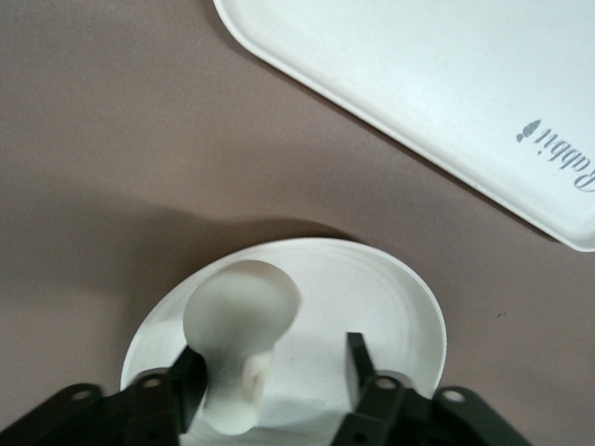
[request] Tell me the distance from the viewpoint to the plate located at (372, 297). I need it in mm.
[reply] 223 millimeters.
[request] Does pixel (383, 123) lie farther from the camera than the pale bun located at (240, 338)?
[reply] Yes.
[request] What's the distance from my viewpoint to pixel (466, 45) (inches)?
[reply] 7 inches.
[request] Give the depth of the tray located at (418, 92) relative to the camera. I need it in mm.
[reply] 182 millimeters.
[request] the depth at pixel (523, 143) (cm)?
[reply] 21 centimeters.
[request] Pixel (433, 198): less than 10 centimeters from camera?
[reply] No.
